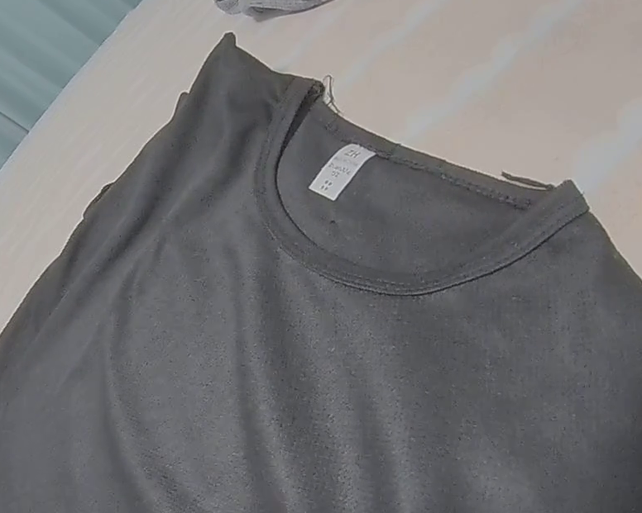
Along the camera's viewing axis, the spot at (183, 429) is 17.7 centimetres out.
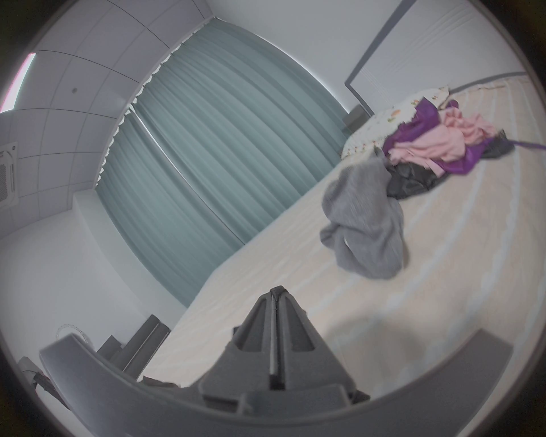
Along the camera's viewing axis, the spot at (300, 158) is 131.7 centimetres out.
